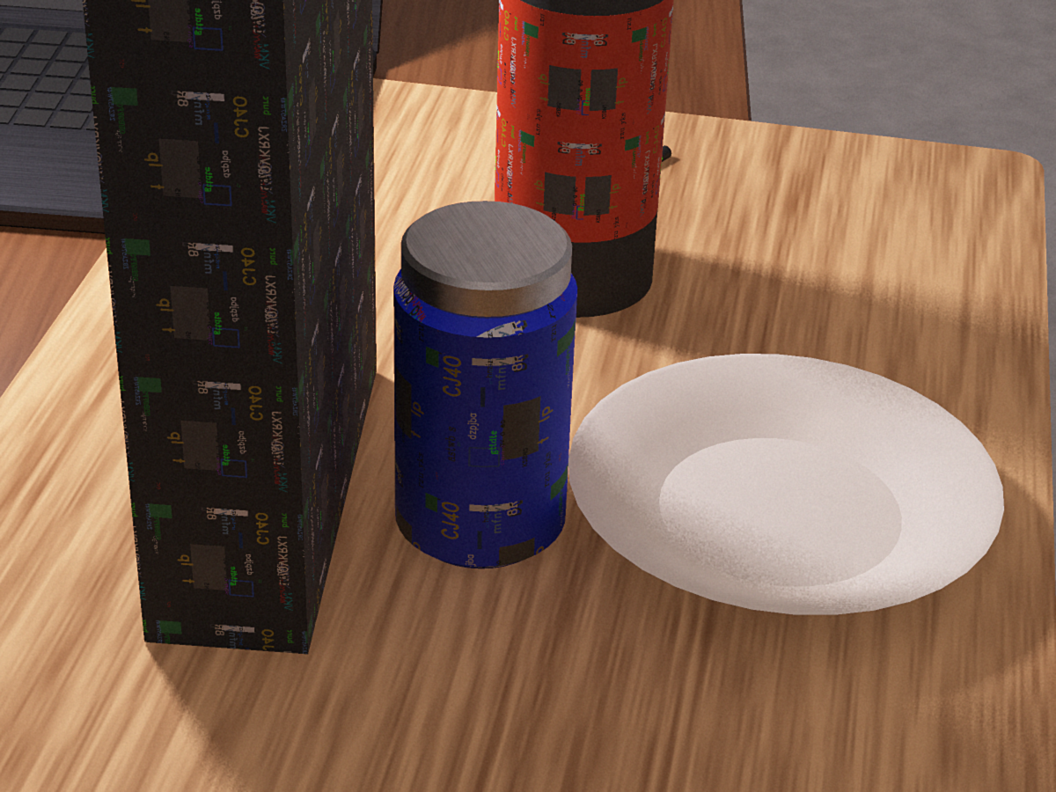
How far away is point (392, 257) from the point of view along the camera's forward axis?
39.57 inches

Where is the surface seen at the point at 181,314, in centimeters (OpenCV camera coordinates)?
(-11.4, -2.7, 68.9)

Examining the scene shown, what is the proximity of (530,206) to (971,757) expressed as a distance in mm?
332

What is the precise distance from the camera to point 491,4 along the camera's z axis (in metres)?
1.25

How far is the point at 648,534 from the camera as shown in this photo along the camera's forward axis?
2.690 feet

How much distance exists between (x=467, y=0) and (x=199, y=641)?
1.936ft

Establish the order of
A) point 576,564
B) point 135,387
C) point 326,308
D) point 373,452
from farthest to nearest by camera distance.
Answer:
point 373,452, point 576,564, point 326,308, point 135,387

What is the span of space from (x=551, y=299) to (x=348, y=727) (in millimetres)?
168

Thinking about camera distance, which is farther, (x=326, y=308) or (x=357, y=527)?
(x=357, y=527)

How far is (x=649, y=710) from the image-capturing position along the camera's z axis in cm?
75.2

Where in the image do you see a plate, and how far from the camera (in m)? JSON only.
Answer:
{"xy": [786, 484], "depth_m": 0.859}

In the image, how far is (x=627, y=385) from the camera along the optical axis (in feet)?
2.90

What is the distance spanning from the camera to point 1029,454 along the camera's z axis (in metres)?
0.89

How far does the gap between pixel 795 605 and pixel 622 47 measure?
0.26m

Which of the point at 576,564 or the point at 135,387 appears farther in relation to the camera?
the point at 576,564

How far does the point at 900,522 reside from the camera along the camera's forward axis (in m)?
0.84

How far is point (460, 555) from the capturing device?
804mm

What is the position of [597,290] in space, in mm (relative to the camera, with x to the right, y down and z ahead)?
(32, -48, 959)
